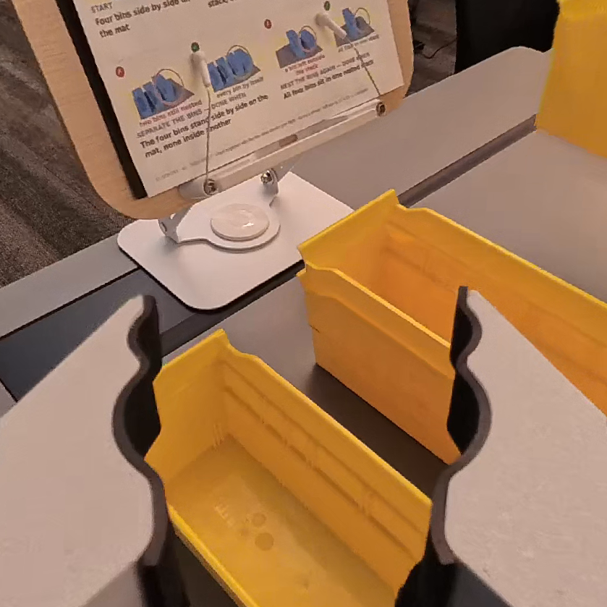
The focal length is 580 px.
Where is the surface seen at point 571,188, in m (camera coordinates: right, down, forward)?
(0.319, -0.135, 0.703)

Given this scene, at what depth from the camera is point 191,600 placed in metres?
0.360

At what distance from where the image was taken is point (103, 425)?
0.297 feet

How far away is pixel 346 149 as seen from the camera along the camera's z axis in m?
0.766

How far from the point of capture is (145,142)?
1.386 feet

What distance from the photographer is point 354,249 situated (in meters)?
0.462

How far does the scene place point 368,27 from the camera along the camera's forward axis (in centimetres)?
53.2

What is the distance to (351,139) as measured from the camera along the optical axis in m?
0.779

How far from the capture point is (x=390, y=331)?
0.388m

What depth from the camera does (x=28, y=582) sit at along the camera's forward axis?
66mm

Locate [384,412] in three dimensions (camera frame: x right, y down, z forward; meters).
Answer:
(0.064, 0.087, 0.455)

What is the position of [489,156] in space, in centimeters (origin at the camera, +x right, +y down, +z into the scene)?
(23.7, -18.4, 75.6)
